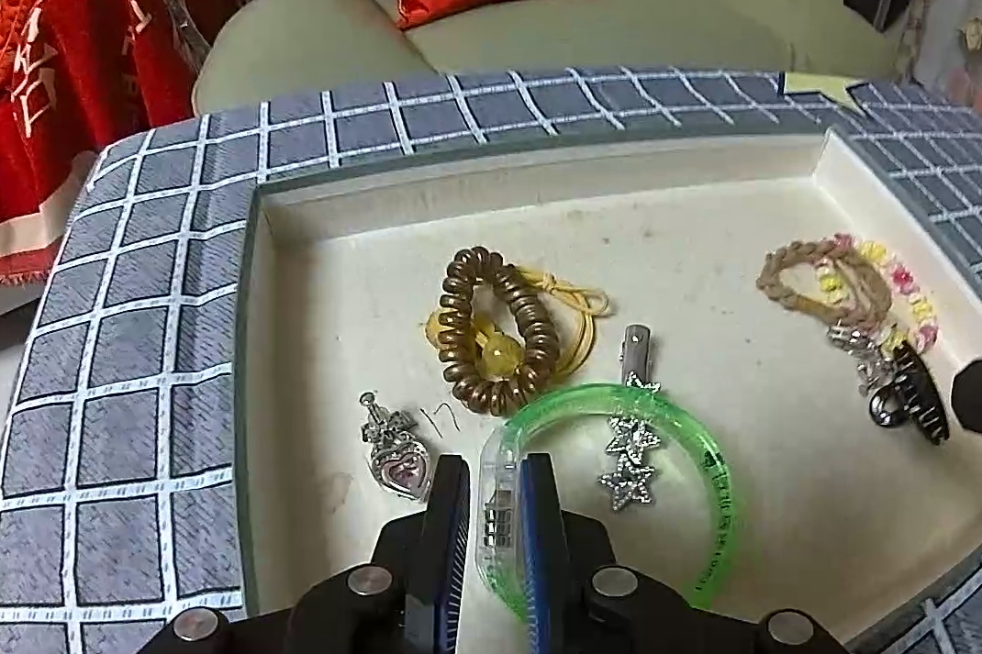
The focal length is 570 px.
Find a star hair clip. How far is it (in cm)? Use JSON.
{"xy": [627, 448], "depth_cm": 16.7}
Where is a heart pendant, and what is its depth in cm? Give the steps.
Location: (401, 460)
Edges: (369, 453), (425, 440)
Size in pixels = sqrt((425 - 369)**2 + (453 - 440)**2) = 57 px
True size ~ 1.7 cm
Distance from the camera = focal length * true size / size in pixels = 570 * 1.7 / 57 = 17.0 cm
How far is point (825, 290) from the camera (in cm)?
21.5
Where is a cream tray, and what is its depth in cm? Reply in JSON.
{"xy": [840, 481], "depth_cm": 16.2}
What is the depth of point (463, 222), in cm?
23.8
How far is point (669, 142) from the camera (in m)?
0.241
